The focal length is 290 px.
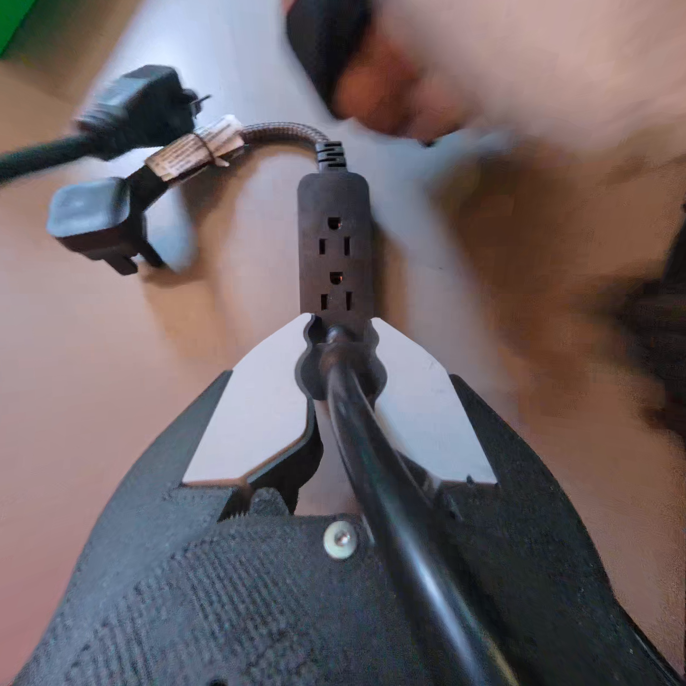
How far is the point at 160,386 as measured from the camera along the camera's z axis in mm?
165

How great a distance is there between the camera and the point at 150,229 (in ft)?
0.554

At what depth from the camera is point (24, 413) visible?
0.526 feet

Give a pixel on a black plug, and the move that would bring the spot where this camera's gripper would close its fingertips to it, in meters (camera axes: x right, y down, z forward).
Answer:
(340, 362), offset (-0.001, 0.016, -0.043)

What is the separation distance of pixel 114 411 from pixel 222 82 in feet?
0.673

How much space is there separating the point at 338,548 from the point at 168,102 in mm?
194

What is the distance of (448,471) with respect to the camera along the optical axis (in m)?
0.065

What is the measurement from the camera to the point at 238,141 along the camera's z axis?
0.527 ft

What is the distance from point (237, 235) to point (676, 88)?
0.174 metres

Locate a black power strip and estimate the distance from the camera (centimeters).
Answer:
(334, 247), 14.9 centimeters

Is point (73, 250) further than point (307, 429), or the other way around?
point (73, 250)

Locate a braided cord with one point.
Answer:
(285, 129)

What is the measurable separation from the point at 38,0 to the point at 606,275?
1.253ft

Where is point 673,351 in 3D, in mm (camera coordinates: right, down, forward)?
(200, 5, 174)

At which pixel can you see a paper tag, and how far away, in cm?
(197, 149), 15.2 cm

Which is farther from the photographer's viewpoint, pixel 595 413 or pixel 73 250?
pixel 595 413

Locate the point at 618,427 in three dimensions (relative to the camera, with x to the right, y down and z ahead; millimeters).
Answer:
(169, 52, 176)

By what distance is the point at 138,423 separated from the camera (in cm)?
16.3

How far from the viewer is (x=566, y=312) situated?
7.03 inches

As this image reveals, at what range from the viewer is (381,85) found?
9.0 cm

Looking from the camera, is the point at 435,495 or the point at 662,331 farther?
the point at 662,331
